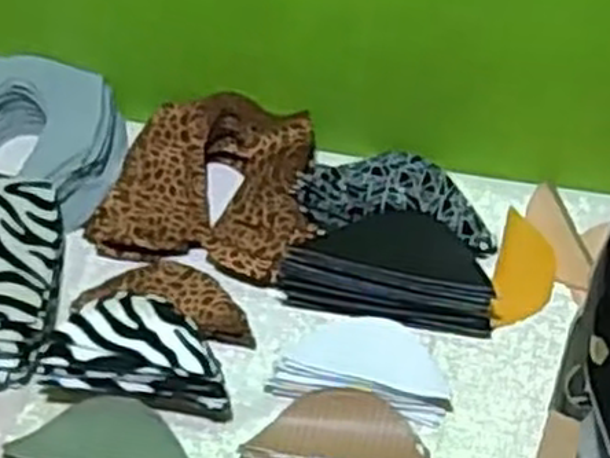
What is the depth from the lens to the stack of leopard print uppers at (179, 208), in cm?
74.0
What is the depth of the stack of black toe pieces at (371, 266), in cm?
71.3
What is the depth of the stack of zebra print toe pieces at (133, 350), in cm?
65.0
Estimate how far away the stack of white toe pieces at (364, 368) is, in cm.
68.0
